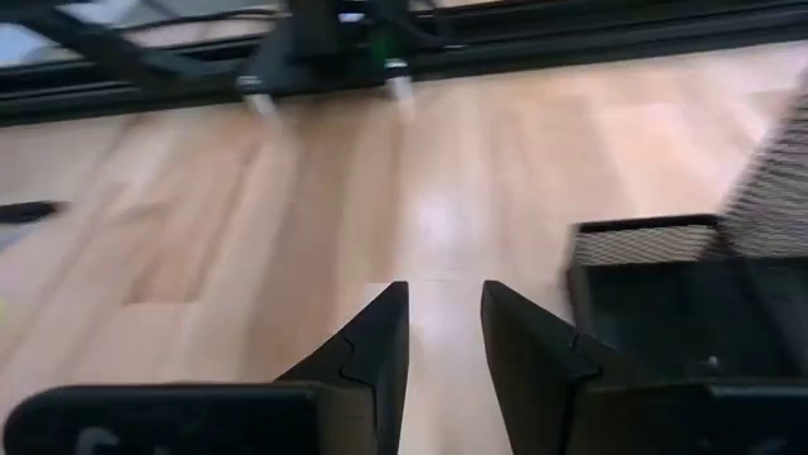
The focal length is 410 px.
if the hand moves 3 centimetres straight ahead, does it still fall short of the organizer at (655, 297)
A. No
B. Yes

B.

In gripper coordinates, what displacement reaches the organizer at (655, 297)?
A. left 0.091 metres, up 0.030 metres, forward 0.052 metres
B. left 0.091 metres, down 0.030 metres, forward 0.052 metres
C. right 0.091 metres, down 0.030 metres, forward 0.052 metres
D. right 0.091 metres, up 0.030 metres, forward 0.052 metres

C.

